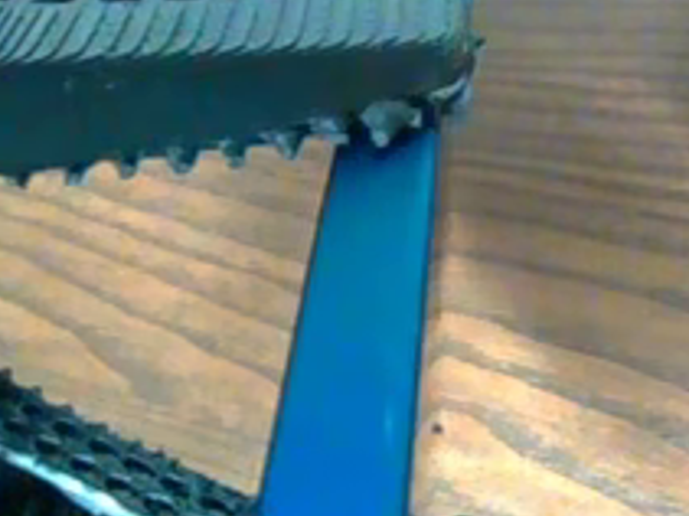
- Which is at less depth: pixel x=275, y=207 or pixel x=628, y=207?
- pixel x=628, y=207
- Give me the direct distance from pixel x=462, y=204 to pixel x=576, y=220.
- approx. 1.3 inches
- So how far away from us is pixel x=543, y=302 in this picture?
- approx. 10.7 inches
- Depth to pixel x=462, y=204, please.
- approx. 11.6 inches
- Compute the depth of pixel x=576, y=220 in camera coordinates.
- approx. 10.8 inches
- Would pixel x=452, y=11 be farther from the viewpoint than pixel x=210, y=409? Answer yes or no.
- no
